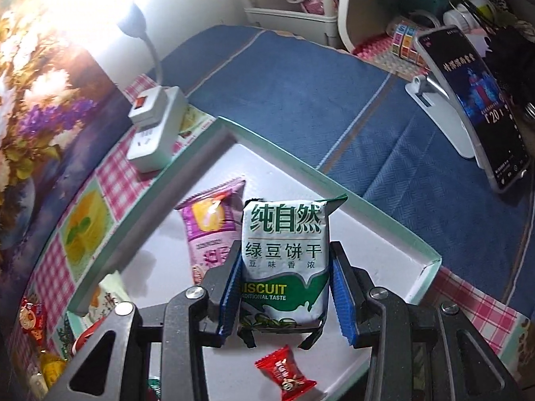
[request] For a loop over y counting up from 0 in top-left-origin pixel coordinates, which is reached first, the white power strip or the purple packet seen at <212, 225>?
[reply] the white power strip
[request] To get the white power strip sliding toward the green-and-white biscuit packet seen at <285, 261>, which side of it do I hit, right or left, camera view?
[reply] left
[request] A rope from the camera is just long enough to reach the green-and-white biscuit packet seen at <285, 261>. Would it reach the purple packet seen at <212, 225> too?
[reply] no
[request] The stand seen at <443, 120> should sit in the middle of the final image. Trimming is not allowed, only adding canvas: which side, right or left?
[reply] right
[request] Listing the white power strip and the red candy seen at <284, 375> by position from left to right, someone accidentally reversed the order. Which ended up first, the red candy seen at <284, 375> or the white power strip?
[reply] the red candy
